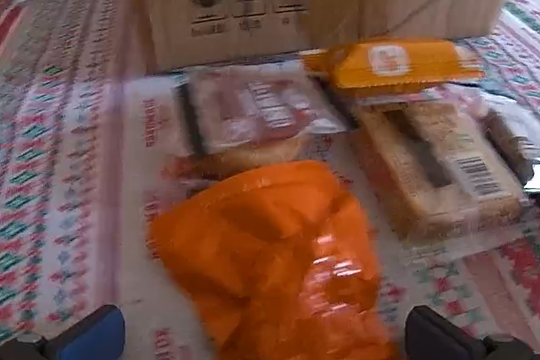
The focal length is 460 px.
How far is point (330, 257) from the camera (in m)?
0.135
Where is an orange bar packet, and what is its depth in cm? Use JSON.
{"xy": [393, 64], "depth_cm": 19.3}
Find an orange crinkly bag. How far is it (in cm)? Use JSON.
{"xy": [287, 276], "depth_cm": 13.0}
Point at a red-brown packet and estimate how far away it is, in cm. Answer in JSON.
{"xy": [263, 114], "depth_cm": 19.2}
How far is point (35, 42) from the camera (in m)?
0.310
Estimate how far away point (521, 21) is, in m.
0.350
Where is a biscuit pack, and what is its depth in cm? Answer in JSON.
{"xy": [437, 170], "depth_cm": 17.9}
